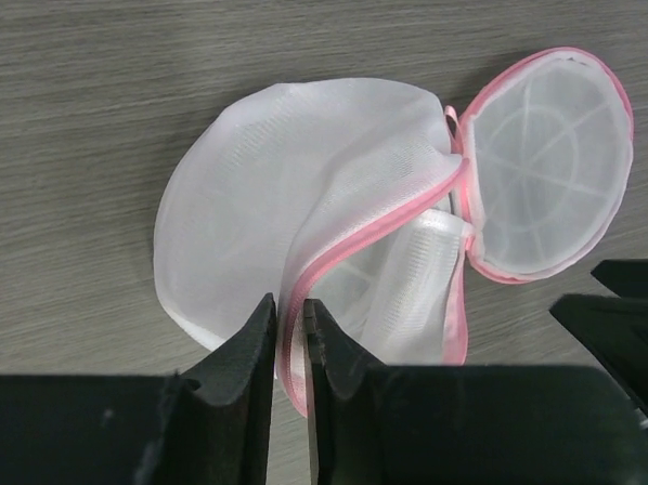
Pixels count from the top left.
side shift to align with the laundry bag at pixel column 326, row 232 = right 1.2 centimetres
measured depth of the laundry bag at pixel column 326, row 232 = 15.2 centimetres
